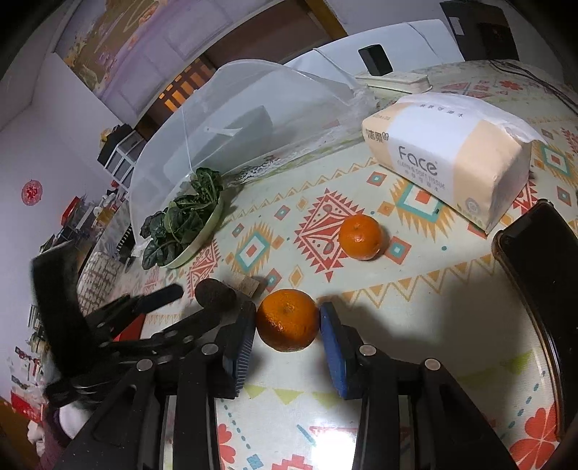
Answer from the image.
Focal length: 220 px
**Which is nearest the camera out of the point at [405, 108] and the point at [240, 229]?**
point at [405, 108]

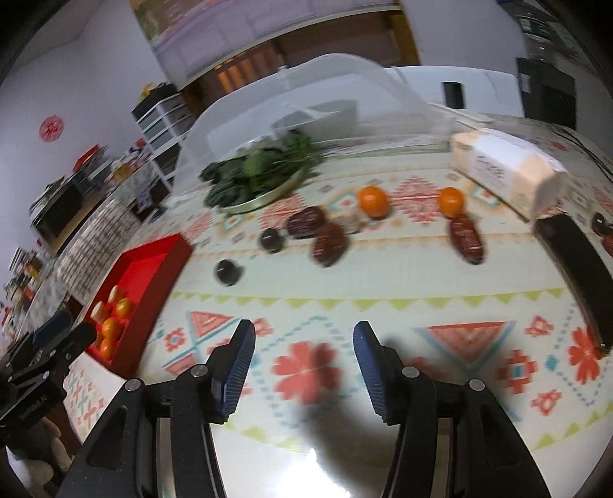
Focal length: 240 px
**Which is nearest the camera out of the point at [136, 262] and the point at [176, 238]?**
point at [176, 238]

